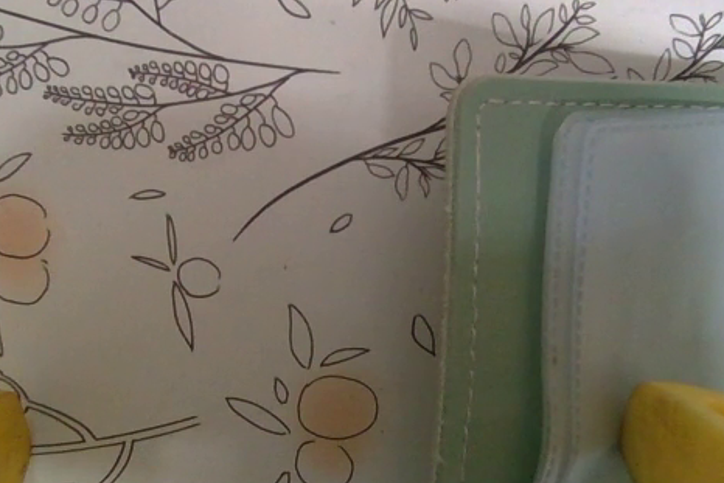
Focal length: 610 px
Which way and how far, horizontally and vertically, to line the fingers up with the grey-green folding wallet? Roughly is fine. Reply in plain English.
The gripper is lined up with the grey-green folding wallet once it moves 25 mm right and 44 mm up.
Would a 27 mm advance of the TCP along its approach vector fall short of the grey-green folding wallet? (yes/no)
No.
